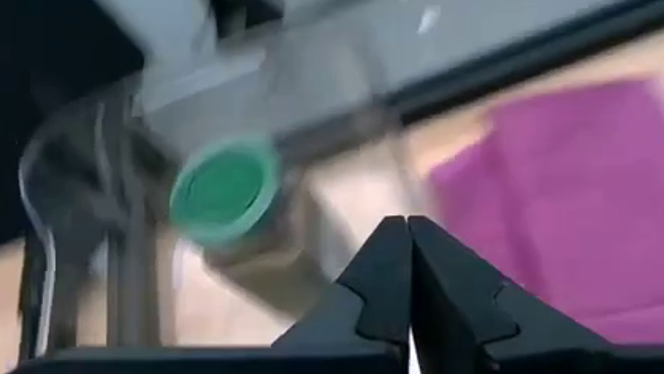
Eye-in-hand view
Query: Please report the distance between the lens and the spot at column 132, row 240.
Result: 32.1 cm.
Query: Please report the distance between the lens and the spot at column 156, row 230.
Result: 32.7 cm.
Query: Is the distance from the camera to the spot at column 317, row 7 smaller than the distance from the camera to the spot at column 468, row 217? (Y/N)
Result: N.
